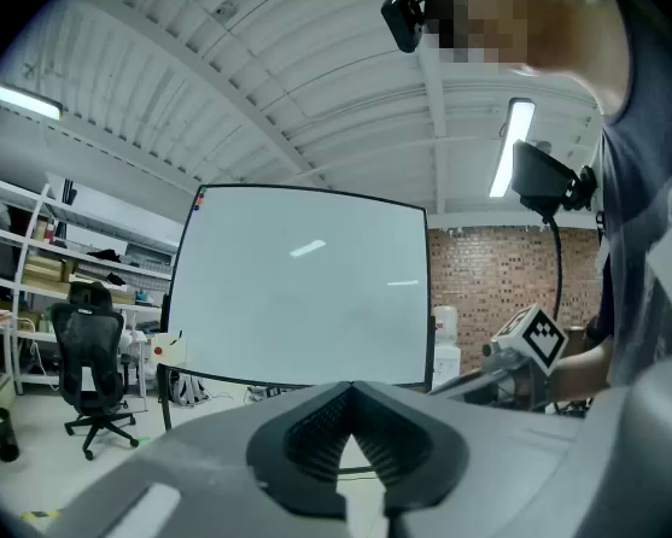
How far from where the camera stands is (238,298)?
0.69 m

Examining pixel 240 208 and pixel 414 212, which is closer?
pixel 240 208

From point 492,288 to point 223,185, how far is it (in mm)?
2919

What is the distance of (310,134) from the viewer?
67.07 inches

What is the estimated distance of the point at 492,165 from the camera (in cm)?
160.5

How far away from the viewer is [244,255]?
2.426 ft

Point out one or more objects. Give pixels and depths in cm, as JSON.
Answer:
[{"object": "whiteboard", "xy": [304, 291], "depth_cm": 73.1}]

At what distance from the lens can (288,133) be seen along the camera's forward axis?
1684 millimetres

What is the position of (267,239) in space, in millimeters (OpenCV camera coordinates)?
(-297, -131, 767)

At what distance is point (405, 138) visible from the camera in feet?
5.29

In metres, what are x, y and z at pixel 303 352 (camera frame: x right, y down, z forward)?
(-0.131, 0.330, 0.668)

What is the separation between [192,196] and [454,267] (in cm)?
419.4

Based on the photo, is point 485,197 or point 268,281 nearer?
point 268,281

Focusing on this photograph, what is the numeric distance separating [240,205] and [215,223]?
144 mm

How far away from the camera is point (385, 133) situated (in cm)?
160.2

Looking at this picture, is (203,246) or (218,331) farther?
(203,246)

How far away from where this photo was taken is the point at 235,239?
0.75 meters

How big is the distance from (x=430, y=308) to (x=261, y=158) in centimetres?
236.6
